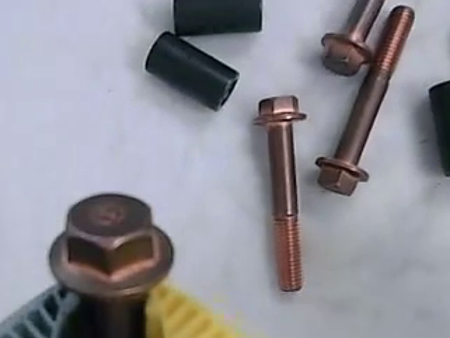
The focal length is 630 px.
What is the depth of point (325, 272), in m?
0.247
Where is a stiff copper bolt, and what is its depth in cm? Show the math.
Pixel: (278, 112)
Edges: (277, 267), (281, 95)
Apparent size = sqrt((281 - 277)^2 + (267 - 95)^2) = 172 px
True size ≈ 6.7 cm
Distance from the camera = focal length * true size / apparent size = 630 * 6.7 / 172 = 24.5 cm
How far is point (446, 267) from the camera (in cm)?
23.8
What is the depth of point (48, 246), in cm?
26.9
